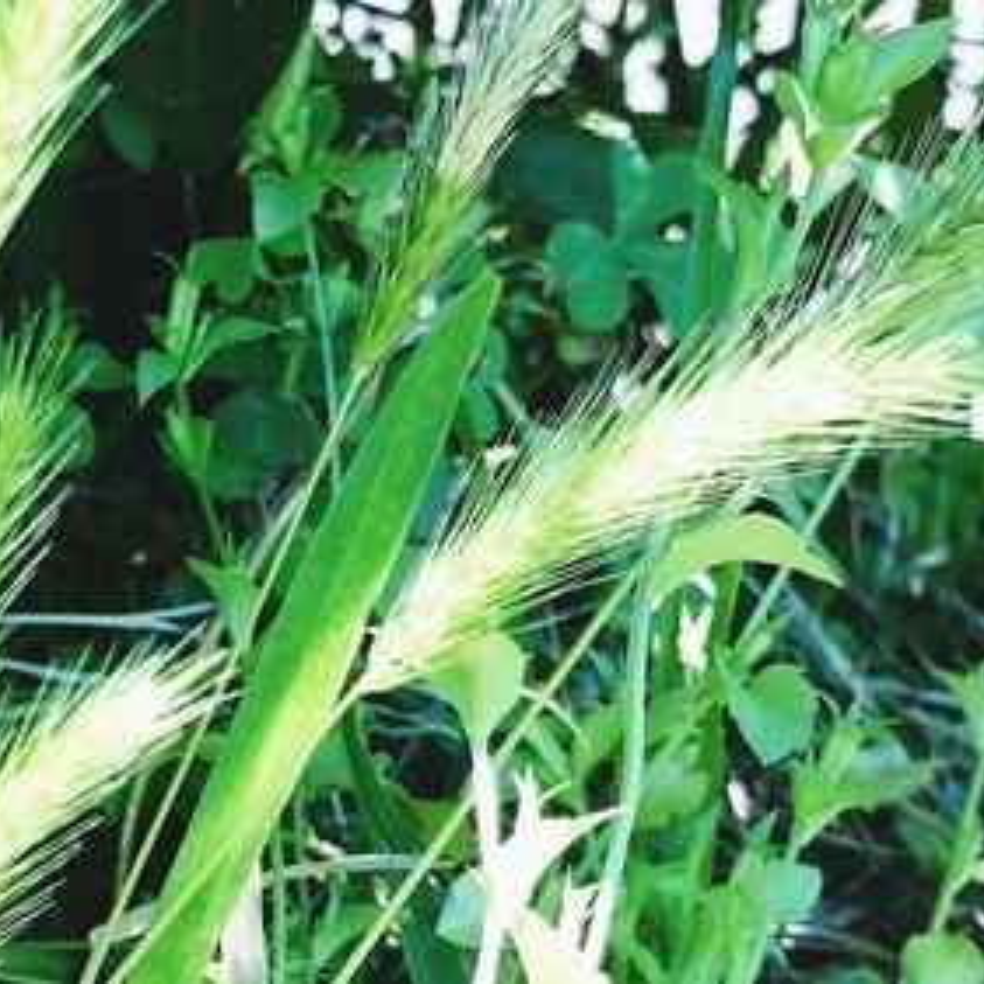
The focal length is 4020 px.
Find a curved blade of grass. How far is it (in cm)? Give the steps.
Pixel: (313, 649)
Opposite edges: (159, 978), (481, 278)
Size in the image = sqrt((481 - 159)^2 + (978 - 278)^2) = 771 px
Real size: about 11.7 cm
Depth = focal length * real size / size in the image = 4020 * 11.7 / 771 = 61.0 cm
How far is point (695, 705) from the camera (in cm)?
74.4
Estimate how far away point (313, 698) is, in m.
0.598
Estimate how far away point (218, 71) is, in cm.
83.3
